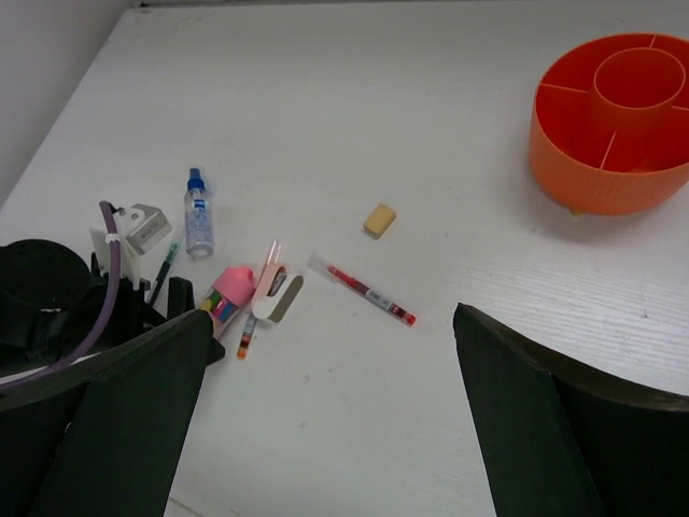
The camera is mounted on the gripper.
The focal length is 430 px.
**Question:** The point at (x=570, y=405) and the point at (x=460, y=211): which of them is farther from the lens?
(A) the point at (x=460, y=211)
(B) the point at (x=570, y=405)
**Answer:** (A)

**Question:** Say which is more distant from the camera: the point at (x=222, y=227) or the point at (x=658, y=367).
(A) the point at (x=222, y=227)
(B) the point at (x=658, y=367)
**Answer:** (A)

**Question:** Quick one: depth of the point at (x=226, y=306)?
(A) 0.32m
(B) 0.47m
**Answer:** (B)

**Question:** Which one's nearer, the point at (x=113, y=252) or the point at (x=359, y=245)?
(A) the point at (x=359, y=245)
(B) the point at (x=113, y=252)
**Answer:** (B)

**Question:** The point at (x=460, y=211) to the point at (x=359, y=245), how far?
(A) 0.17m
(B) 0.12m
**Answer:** (B)

